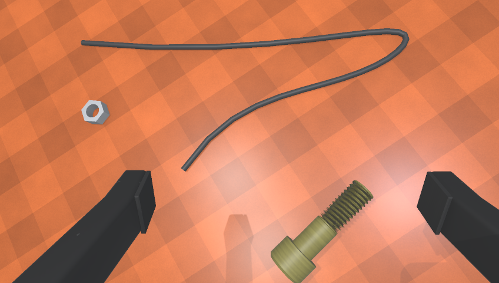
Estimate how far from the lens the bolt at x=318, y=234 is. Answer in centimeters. 20.0 cm
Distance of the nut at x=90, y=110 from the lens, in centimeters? 25.8 cm
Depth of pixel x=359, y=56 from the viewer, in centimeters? 24.1 cm
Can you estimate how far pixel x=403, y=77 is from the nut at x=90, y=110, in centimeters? 22.8 cm
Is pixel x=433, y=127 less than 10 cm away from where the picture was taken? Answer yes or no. No
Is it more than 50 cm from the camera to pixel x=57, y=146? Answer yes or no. No
